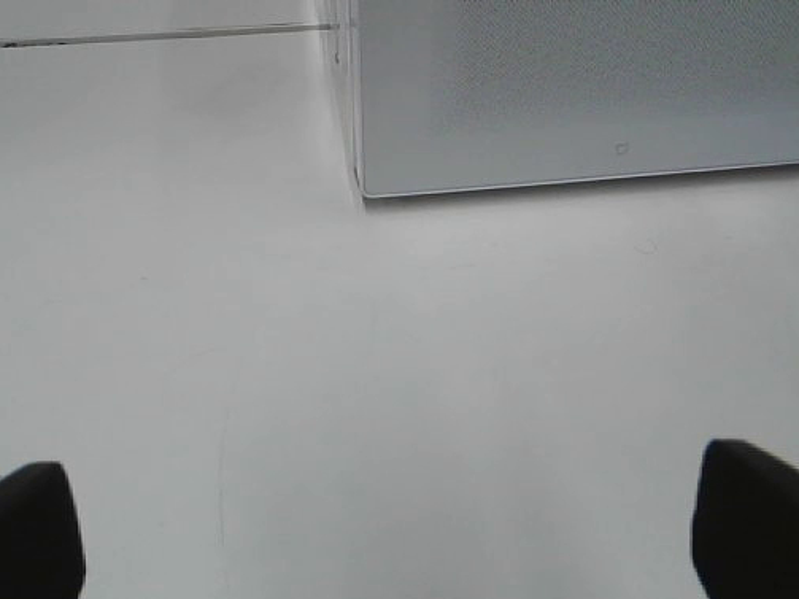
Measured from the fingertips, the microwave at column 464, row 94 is 40 cm away.
